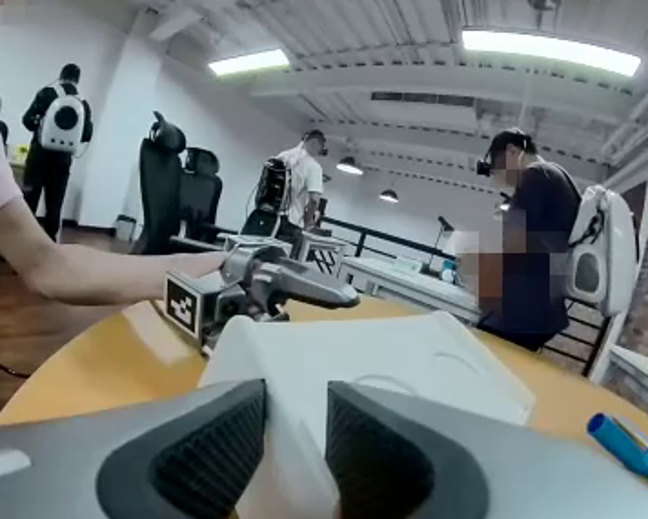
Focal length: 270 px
Q1. how far is the spot at (115, 110) from the spot at (275, 30) in real life
Report lengths in centimetres. Roughly is fine.
A1. 225 cm.

Q2. Could you estimate how far the spot at (248, 102) is from the camera? Report lengths in centimetres. Roughly is fine.
A2. 420 cm.

Q3. What's the distance between the spot at (248, 102) and the spot at (523, 73)? Report lengths in centimetres. Roughly is fine.
A3. 398 cm.

Q4. What's the depth to the spot at (115, 110)? Report lengths in centimetres. Roughly is fine.
A4. 269 cm.

